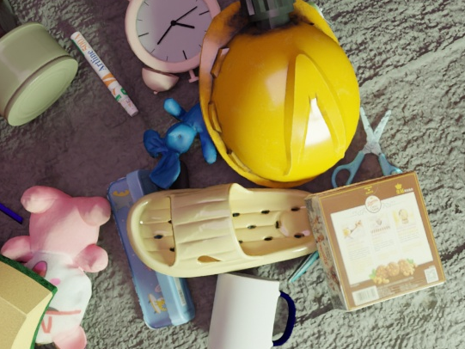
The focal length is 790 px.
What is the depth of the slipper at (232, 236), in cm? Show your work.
Edge pixels: (129, 239), (308, 219)
True span across the view ≈ 22.3 cm
Span in the image = sqrt((308 - 129)^2 + (239 - 219)^2) = 180 px
Distance from the camera = focal length * true span / span in the image = 790 * 22.3 / 180 = 97.9 cm
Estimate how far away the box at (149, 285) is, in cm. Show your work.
Edge pixels: (128, 173), (174, 325)
True span across the view ≈ 21.1 cm
Span in the image = sqrt((174 - 128)^2 + (325 - 173)^2) = 159 px
Distance from the camera = focal length * true span / span in the image = 790 * 21.1 / 159 = 104.8 cm
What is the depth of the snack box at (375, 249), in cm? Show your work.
Edge pixels: (358, 182), (391, 299)
True span across the view ≈ 15.1 cm
Span in the image = sqrt((391 - 358)^2 + (299 - 182)^2) = 122 px
Distance from the camera = focal length * true span / span in the image = 790 * 15.1 / 122 = 97.8 cm
